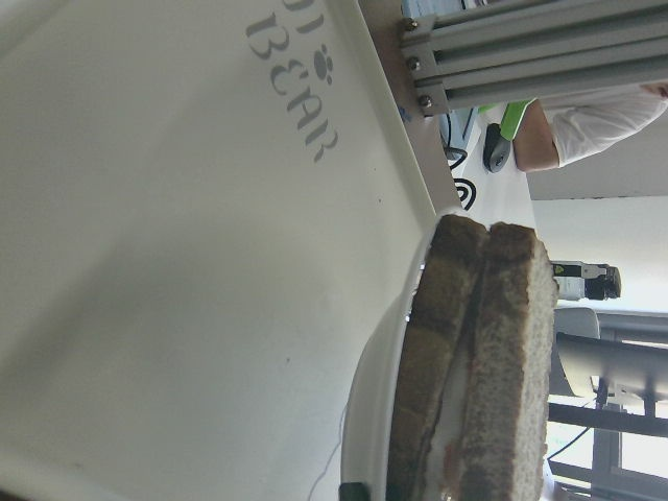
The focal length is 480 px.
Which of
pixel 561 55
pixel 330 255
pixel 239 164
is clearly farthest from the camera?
pixel 561 55

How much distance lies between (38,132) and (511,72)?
0.915 ft

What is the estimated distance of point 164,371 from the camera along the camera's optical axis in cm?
15.5

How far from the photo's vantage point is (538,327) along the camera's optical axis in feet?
0.474

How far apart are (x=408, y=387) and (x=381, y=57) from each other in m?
0.207

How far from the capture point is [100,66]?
138 millimetres

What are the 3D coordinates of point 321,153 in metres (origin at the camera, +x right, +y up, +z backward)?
(-0.006, 0.046, -0.226)

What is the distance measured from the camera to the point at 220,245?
175mm

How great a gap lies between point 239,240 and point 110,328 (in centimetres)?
5.8

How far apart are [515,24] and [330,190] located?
16.8cm

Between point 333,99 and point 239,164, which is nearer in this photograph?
point 239,164

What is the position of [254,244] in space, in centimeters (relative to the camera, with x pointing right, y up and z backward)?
(-3.1, 0.3, -18.9)

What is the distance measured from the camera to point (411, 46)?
12.11 inches

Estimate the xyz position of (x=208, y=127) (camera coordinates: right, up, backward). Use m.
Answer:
(-0.044, 0.044, -0.170)

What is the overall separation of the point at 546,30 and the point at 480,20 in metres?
0.040

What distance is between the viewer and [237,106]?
181 millimetres

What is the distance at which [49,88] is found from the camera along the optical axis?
127 millimetres

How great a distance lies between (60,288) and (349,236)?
141mm

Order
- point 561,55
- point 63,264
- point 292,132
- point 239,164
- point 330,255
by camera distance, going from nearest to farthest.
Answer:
1. point 63,264
2. point 239,164
3. point 292,132
4. point 330,255
5. point 561,55

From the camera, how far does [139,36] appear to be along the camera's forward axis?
14.8 cm

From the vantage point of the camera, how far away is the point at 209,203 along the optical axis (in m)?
0.170

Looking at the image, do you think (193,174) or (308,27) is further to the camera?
(308,27)
